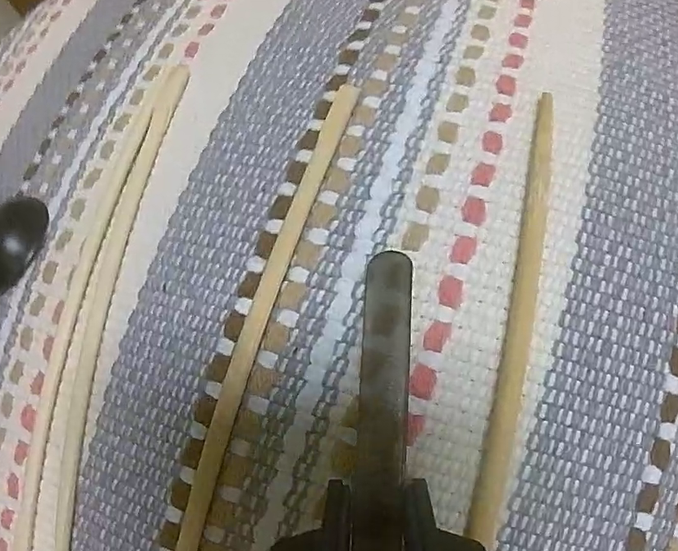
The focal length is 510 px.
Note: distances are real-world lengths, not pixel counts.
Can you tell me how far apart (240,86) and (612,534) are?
0.191 meters

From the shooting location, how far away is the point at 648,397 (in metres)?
0.116

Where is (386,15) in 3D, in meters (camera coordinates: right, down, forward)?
(0.016, -0.104, 0.181)

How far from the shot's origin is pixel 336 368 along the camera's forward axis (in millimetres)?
135

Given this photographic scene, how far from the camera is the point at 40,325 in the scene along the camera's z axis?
0.162m

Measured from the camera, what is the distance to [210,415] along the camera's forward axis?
137 mm

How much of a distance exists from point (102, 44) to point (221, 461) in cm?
20.6

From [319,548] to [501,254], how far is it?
9.2 centimetres

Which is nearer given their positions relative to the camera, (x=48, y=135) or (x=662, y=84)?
(x=662, y=84)

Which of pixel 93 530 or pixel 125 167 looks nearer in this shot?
pixel 93 530

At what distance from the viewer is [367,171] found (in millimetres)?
156

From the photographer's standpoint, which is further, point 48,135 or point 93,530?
point 48,135

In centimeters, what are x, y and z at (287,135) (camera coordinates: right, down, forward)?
(-1.7, -4.7, 16.6)

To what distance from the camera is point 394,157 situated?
0.155m

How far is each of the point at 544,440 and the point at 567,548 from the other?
30 mm

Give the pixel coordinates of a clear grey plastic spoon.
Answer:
(383, 369)

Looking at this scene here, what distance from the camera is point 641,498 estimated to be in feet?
0.351

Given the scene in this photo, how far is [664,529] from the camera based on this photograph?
0.103 metres
